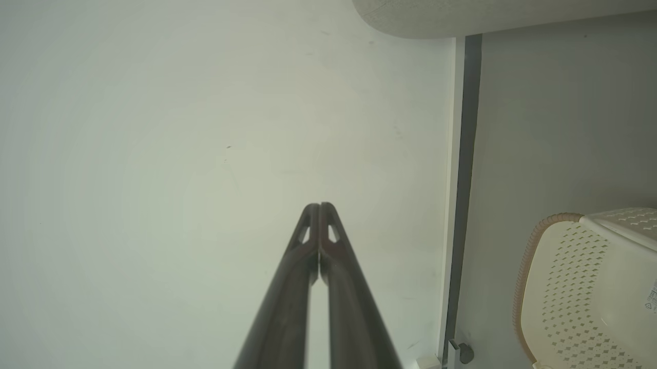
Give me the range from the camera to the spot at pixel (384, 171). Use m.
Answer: It's roughly 0.620 metres from the lens.
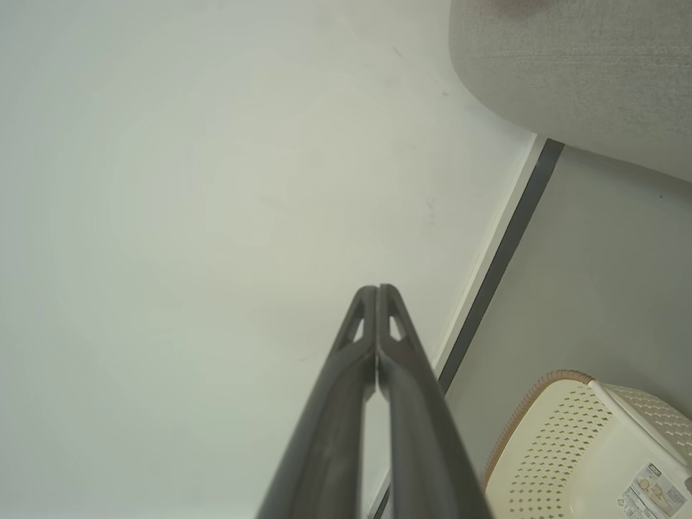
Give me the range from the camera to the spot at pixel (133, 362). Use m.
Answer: It's roughly 0.669 metres from the lens.
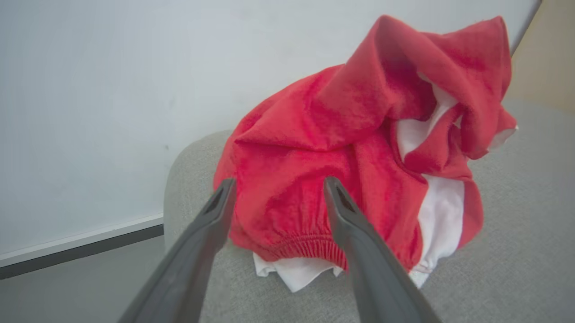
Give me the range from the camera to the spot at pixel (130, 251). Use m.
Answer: It's roughly 0.512 metres from the lens.
